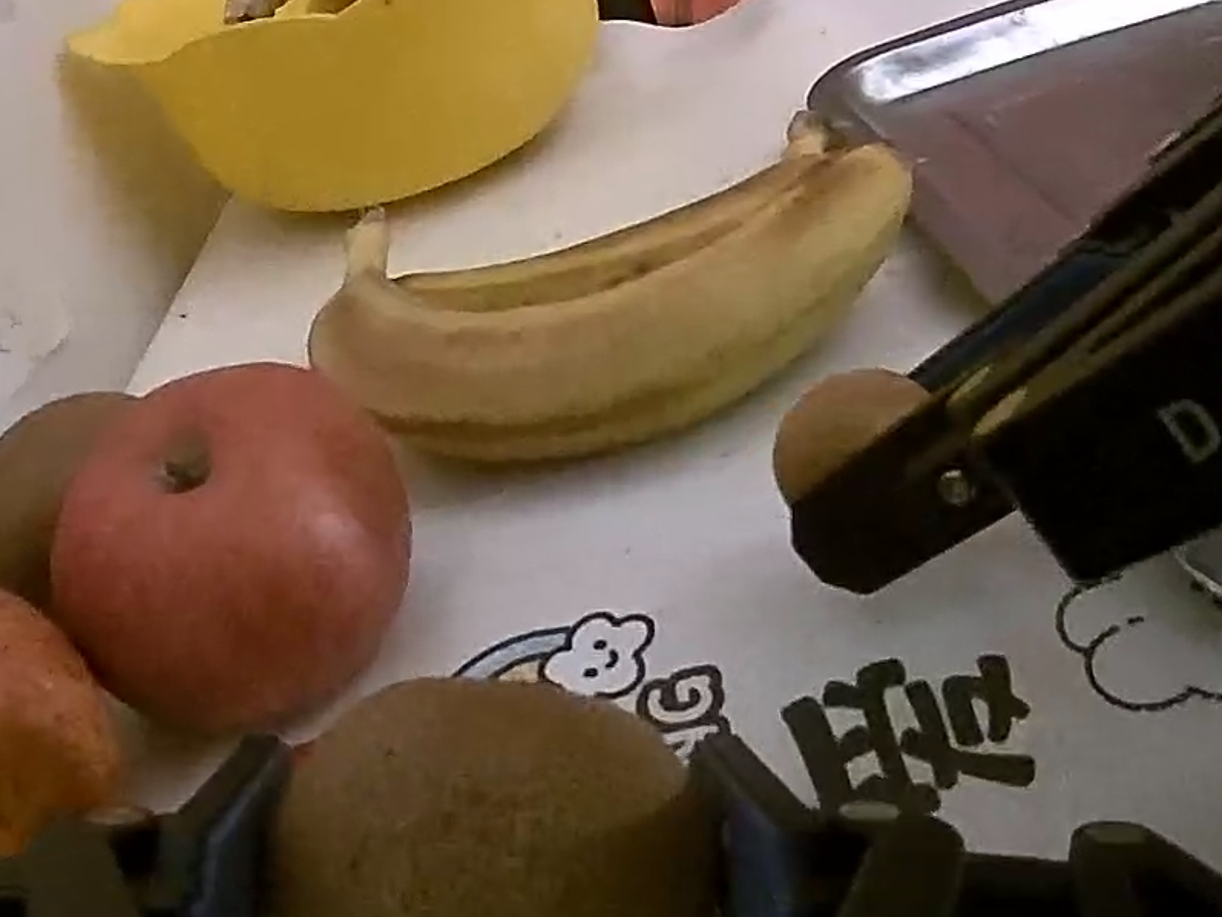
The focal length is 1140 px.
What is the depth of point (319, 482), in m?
0.200
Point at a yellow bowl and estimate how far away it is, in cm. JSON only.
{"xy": [385, 97], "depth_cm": 36.5}
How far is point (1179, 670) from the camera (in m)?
0.155
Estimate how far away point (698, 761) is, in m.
0.131
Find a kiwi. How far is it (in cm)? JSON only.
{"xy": [486, 859], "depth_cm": 11.4}
